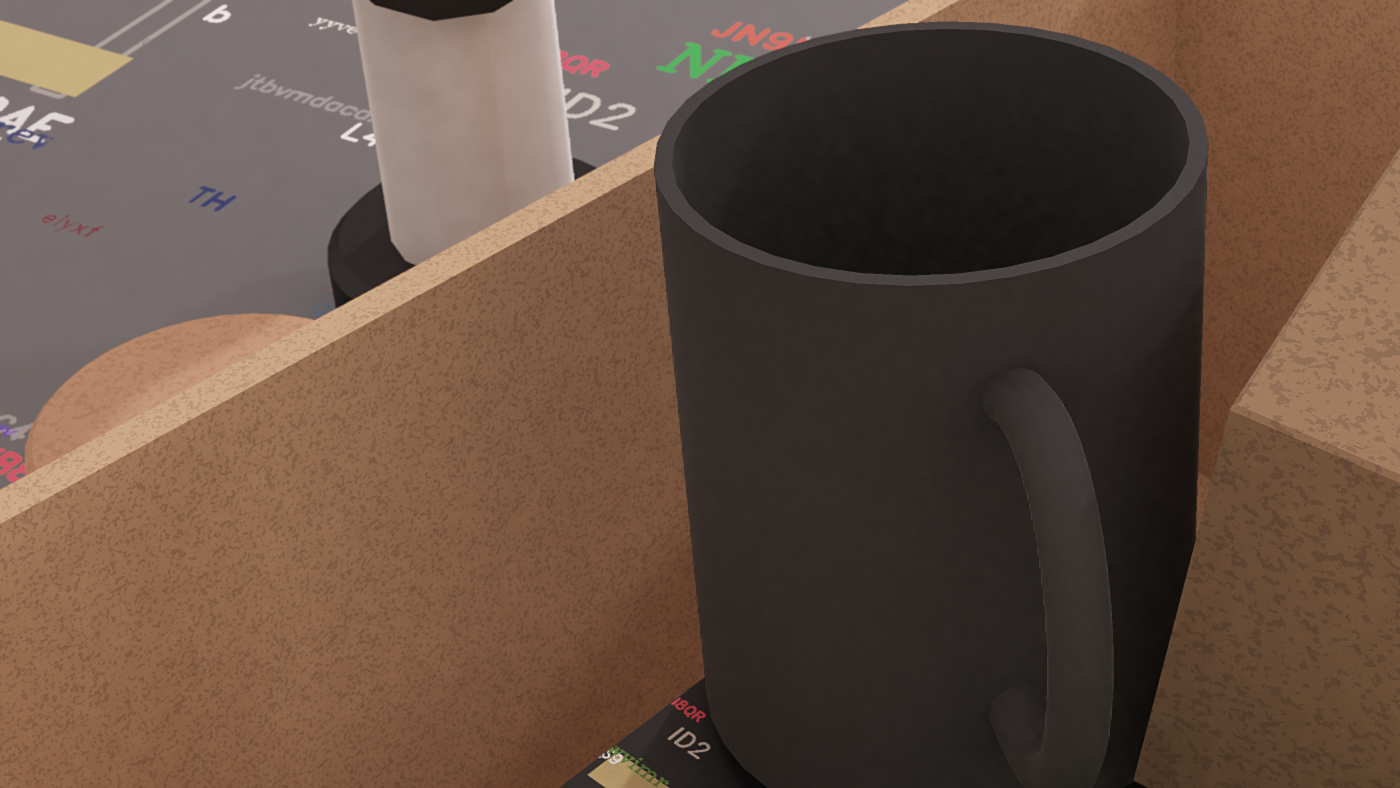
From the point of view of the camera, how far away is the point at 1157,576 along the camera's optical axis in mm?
447

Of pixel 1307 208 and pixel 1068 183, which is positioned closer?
pixel 1068 183

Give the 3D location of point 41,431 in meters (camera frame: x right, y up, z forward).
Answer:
(-0.142, -0.008, 0.568)

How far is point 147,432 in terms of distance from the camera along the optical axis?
1.508 ft

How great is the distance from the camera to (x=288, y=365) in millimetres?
473

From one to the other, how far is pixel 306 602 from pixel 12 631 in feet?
0.21

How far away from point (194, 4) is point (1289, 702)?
63.8 centimetres

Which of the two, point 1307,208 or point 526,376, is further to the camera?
point 1307,208

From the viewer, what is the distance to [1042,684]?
44.2cm

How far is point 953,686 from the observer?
0.44 meters

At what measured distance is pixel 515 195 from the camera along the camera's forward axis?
72.6cm

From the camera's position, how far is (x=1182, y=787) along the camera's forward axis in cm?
44.6

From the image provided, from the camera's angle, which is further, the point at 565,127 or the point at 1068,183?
the point at 565,127

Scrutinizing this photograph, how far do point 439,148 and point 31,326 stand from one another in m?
0.16

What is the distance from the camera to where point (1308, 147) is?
616 millimetres

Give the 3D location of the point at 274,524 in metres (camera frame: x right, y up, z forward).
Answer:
(-0.079, -0.024, 0.486)

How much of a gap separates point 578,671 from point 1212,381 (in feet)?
0.66

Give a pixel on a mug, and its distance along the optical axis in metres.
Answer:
(932, 398), 0.408 metres
